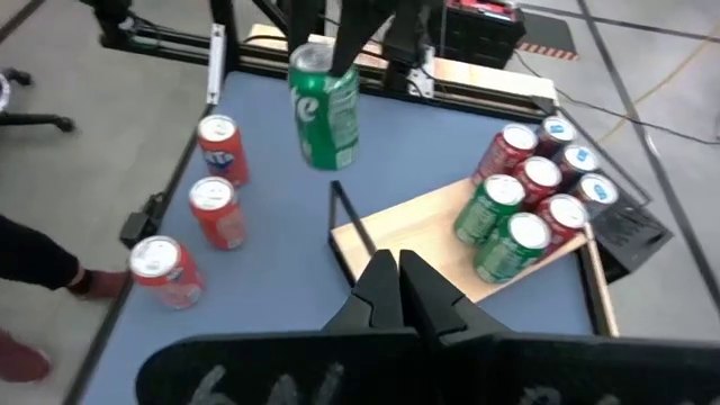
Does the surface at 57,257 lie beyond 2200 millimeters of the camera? No.
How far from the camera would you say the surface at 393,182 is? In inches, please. Approximately 27.4 inches.
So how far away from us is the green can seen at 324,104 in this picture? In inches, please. Its depth is about 13.0 inches.
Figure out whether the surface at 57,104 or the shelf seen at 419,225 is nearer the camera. The shelf seen at 419,225 is closer to the camera.
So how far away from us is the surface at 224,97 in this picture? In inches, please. 29.7 inches from the camera.
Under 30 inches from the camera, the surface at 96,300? No.
